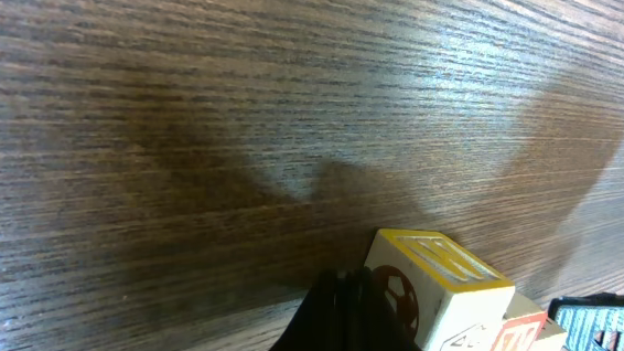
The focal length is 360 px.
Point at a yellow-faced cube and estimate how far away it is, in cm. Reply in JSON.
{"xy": [449, 293], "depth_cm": 8.0}
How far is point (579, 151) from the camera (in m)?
0.154
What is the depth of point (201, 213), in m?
0.074
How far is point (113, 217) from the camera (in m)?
0.065
